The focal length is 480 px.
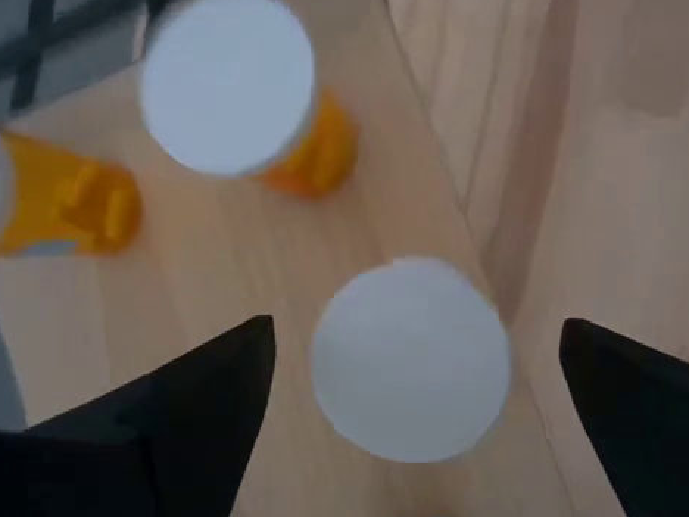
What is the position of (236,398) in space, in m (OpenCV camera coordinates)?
(-0.019, 0.024, 0.085)

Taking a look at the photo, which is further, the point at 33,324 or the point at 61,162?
the point at 33,324

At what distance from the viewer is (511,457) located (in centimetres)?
16.1

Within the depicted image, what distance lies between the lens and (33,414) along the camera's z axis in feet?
0.672

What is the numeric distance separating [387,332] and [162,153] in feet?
0.441

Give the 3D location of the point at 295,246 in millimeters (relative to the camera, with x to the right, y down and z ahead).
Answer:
(-18, -4, 181)

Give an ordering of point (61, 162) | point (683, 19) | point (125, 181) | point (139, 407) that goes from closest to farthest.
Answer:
point (139, 407) → point (61, 162) → point (125, 181) → point (683, 19)

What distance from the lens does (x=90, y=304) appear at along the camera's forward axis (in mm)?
200

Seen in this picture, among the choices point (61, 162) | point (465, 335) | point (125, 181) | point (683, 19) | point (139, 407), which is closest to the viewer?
point (139, 407)

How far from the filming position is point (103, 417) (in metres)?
0.064

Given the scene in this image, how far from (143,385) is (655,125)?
32.2cm

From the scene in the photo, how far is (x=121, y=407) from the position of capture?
0.067 metres

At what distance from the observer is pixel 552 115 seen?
0.296 metres

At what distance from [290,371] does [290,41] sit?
0.379 ft

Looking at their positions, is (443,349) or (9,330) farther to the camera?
(9,330)

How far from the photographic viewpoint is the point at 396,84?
172 mm

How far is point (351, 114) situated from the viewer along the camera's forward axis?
0.577 feet

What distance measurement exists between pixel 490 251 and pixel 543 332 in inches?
2.44

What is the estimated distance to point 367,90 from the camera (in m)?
0.175

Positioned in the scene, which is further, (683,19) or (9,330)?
(683,19)

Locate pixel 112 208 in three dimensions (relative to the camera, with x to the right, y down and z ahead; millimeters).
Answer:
(-86, -19, 185)

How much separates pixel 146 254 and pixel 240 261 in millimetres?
40

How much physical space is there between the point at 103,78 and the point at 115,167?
0.127 feet
